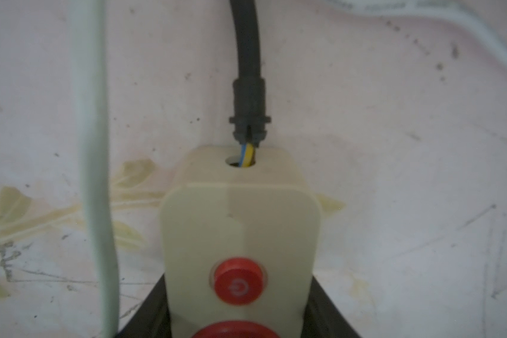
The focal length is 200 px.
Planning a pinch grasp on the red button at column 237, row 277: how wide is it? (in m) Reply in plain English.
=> The red button at column 237, row 277 measures 0.016 m across.
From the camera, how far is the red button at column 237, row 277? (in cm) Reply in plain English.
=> The red button at column 237, row 277 lies at roughly 6.4 cm from the camera.
